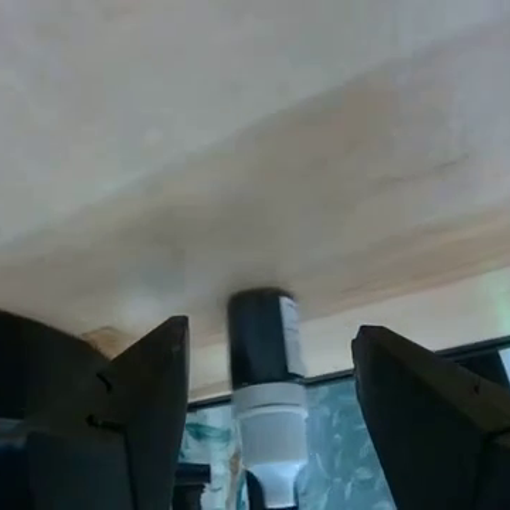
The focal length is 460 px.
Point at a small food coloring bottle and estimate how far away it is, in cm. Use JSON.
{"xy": [262, 354], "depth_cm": 9.9}
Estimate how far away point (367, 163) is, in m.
0.072
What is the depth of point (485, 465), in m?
0.062
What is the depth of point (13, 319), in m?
0.114
